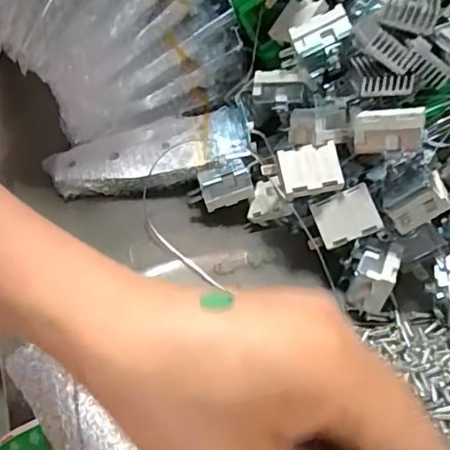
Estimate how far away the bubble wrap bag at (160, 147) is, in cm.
41.0
